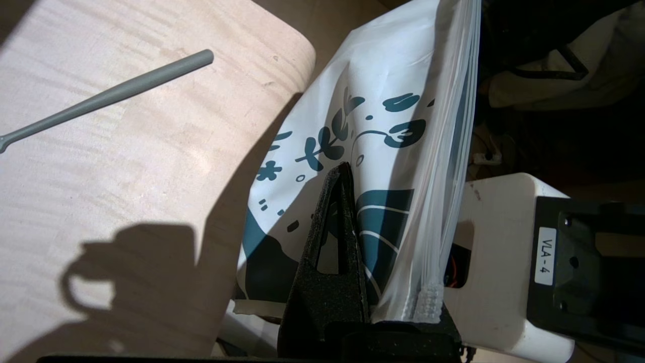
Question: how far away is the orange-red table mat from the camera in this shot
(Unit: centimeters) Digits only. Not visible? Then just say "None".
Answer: None

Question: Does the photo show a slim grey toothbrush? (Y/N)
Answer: Y

